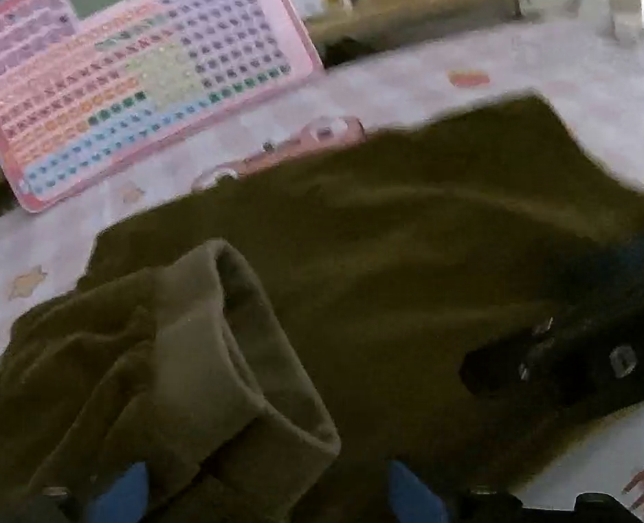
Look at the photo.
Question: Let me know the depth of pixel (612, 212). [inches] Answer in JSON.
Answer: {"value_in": 9.5}

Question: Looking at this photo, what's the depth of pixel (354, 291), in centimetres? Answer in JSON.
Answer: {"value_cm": 24.1}

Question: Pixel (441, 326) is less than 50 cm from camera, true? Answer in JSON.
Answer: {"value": true}

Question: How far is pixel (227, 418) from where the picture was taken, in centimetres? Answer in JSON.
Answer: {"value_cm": 16.0}

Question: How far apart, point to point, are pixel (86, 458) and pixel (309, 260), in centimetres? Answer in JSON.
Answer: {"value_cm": 14.8}

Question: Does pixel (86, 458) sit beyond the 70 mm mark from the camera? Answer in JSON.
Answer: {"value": true}

